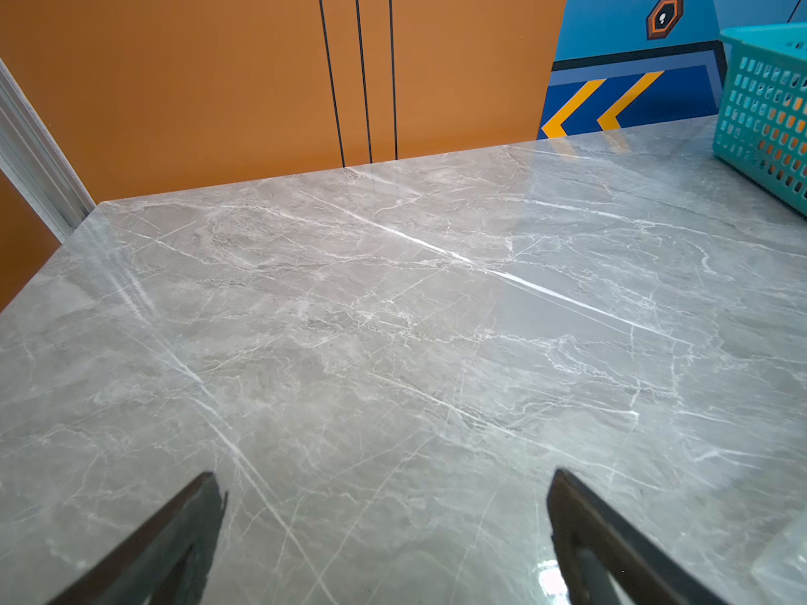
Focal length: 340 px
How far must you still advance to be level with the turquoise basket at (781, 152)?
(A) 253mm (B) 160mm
A
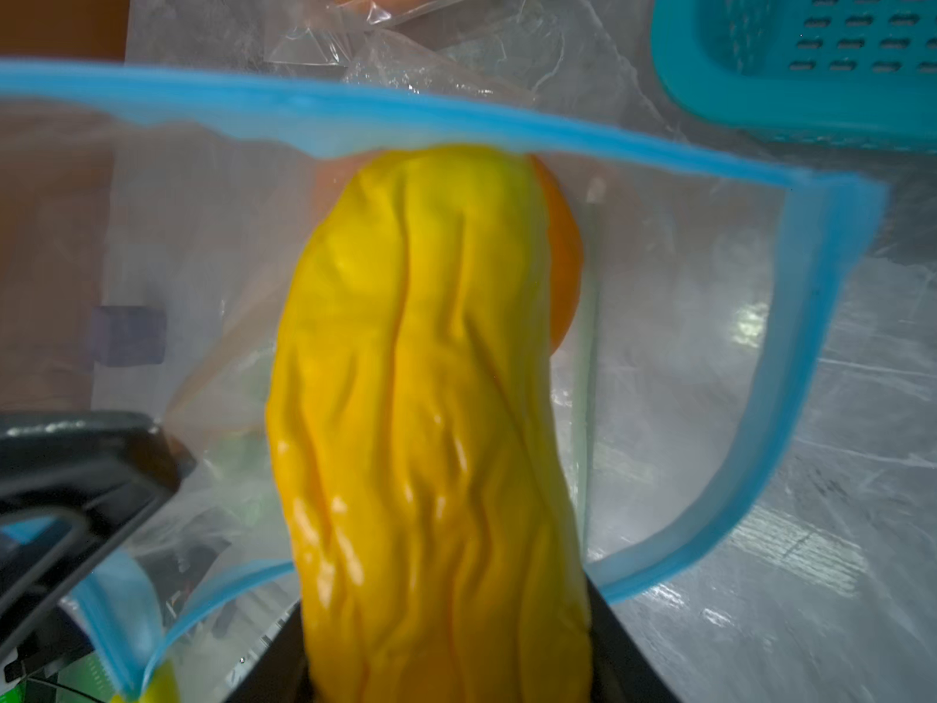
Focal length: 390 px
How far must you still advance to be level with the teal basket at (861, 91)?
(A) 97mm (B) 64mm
B
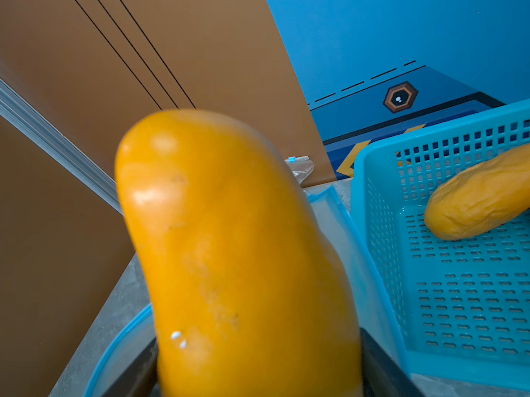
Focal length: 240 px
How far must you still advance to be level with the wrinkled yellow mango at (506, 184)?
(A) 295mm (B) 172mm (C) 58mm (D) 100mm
B
